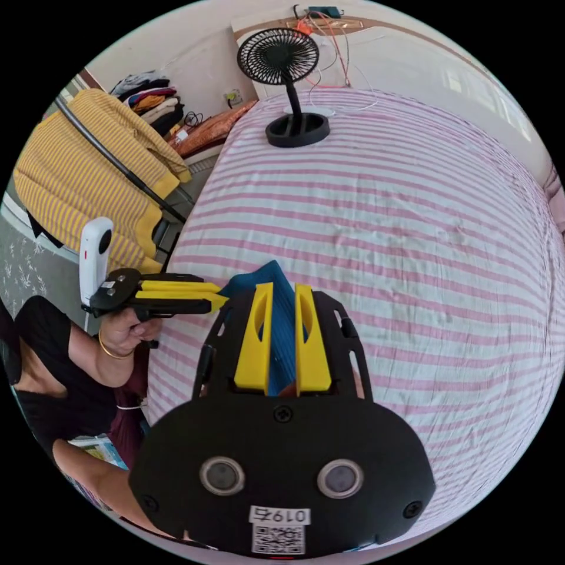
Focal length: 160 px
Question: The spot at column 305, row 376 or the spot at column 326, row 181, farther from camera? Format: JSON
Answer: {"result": "spot at column 326, row 181"}

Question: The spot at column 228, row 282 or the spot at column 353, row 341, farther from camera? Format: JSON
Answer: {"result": "spot at column 228, row 282"}

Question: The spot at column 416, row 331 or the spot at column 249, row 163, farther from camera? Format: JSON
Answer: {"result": "spot at column 249, row 163"}

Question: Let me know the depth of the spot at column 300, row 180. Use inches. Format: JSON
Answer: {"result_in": 10.1}

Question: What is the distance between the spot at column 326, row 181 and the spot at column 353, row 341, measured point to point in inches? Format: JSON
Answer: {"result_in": 10.4}

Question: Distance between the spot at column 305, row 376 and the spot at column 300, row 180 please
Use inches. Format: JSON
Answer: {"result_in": 11.6}

